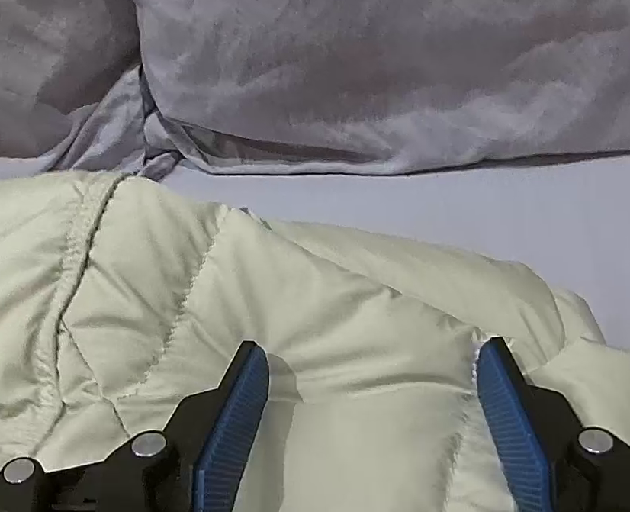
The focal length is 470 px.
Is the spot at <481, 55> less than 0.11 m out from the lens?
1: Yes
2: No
2: No
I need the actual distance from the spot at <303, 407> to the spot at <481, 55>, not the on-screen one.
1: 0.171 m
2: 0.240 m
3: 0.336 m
2: 0.240 m
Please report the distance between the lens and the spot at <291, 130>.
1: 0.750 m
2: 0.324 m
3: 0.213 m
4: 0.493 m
2: 0.324 m
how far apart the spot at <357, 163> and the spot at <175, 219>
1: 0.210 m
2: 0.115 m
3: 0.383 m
1: 0.210 m
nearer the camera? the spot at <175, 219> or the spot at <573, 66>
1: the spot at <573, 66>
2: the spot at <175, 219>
2: the spot at <175, 219>
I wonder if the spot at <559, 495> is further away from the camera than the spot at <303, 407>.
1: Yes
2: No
2: No
